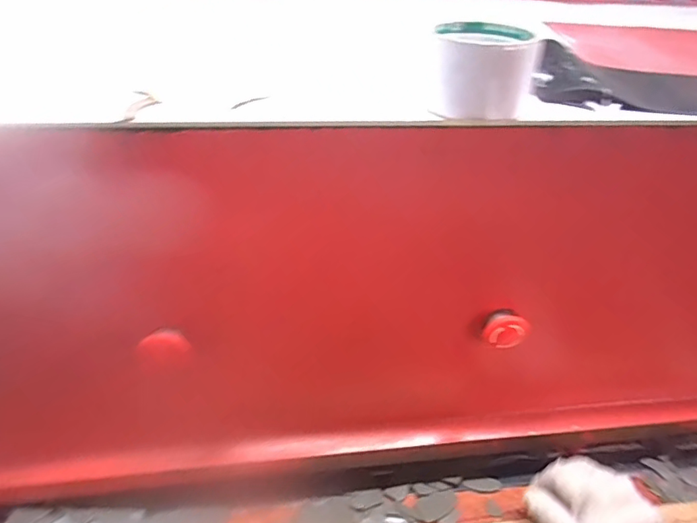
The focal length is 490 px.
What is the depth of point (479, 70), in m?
0.338
